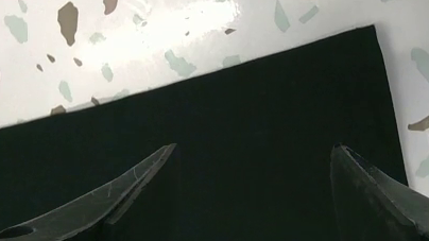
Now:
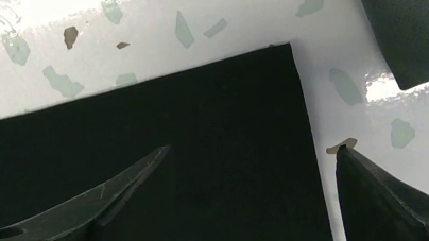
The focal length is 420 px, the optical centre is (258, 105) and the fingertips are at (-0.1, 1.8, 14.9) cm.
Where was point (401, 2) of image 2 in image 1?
out of view
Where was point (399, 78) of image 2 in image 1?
out of view
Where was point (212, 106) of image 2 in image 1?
[304, 83]
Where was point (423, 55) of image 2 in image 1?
out of view
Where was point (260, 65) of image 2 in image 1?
[347, 45]
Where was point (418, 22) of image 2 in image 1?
out of view
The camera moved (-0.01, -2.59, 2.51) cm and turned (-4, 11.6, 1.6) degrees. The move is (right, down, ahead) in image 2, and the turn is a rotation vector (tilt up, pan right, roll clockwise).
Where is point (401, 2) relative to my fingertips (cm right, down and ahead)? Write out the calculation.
Same point in image 1: out of view, so can't triangulate
Depth ~ 14.2 cm
Right of the camera = (x - centre x) * depth / focal length = (401 - 258) * 14.2 / 420 = 4.8 cm
Down from the camera = (y - centre y) * depth / focal length = (2 - 105) * 14.2 / 420 = -3.5 cm
From the fingertips = (right, down, depth) - fingertips = (4.8, -3.5, 14.2) - (-0.1, 1.8, 14.9) = (4.9, -5.3, -0.7) cm
Between the fingers? no
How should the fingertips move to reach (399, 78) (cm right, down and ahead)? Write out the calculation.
Same point in image 1: out of view, so can't triangulate
Depth ~ 16.0 cm
Right of the camera = (x - centre x) * depth / focal length = (399 - 258) * 16.0 / 420 = 5.4 cm
Down from the camera = (y - centre y) * depth / focal length = (78 - 105) * 16.0 / 420 = -1.0 cm
From the fingertips = (right, down, depth) - fingertips = (5.4, -1.0, 16.0) - (-0.1, 1.8, 14.9) = (5.5, -2.8, 1.1) cm
Between the fingers? no
